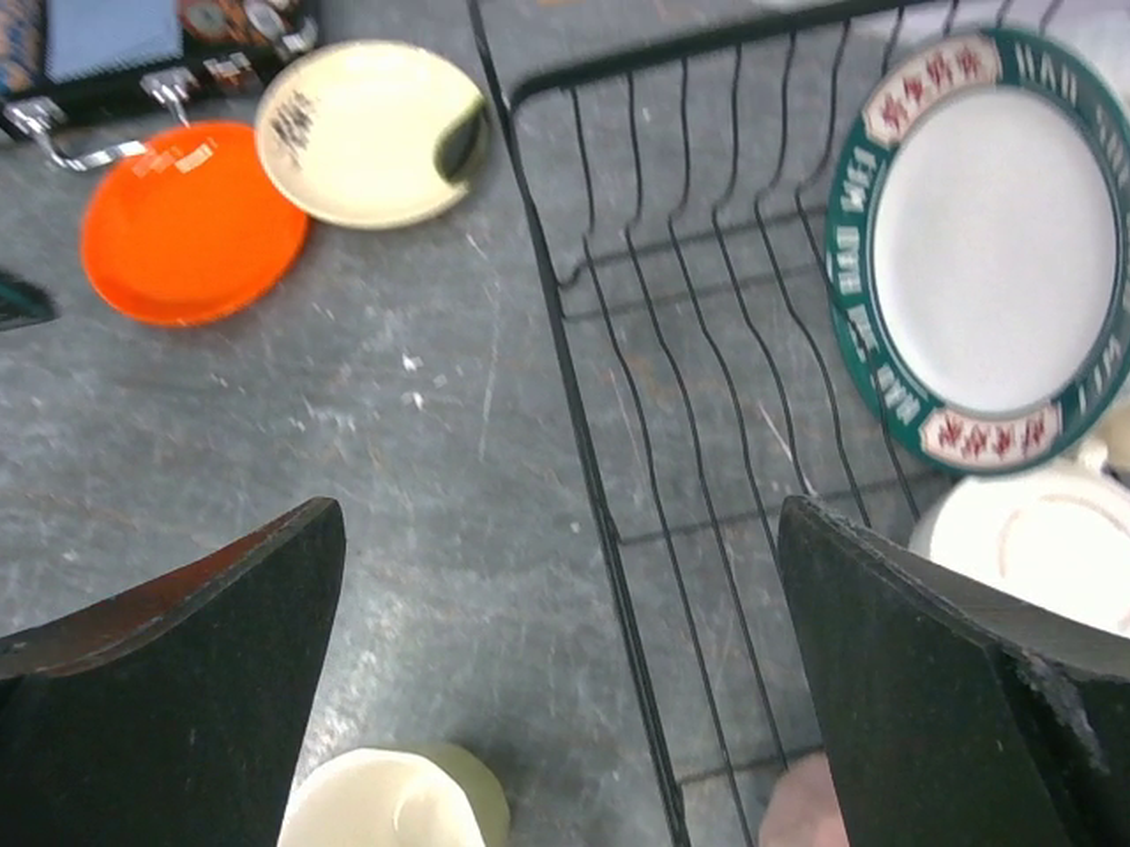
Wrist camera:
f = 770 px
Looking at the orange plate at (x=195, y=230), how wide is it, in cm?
13.0 centimetres.
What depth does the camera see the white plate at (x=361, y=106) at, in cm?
51.9 centimetres.
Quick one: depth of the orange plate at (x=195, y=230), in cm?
50.2 centimetres.
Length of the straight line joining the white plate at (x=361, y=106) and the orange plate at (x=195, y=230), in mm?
139 millimetres.
